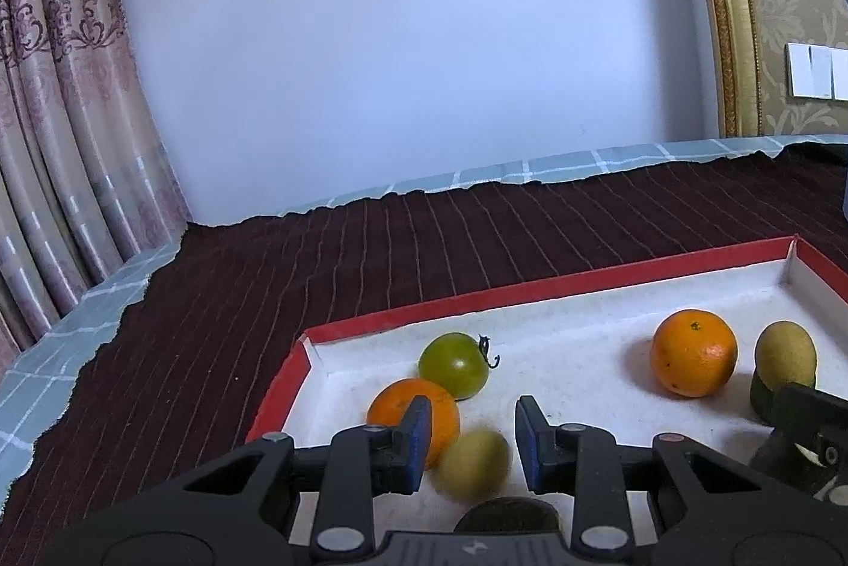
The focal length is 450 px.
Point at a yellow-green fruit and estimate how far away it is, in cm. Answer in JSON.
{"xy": [473, 466], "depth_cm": 17.1}
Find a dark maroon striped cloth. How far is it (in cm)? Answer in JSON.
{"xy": [172, 393], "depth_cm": 28.3}
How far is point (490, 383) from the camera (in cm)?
23.5
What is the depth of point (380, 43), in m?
0.728
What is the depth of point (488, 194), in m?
0.471
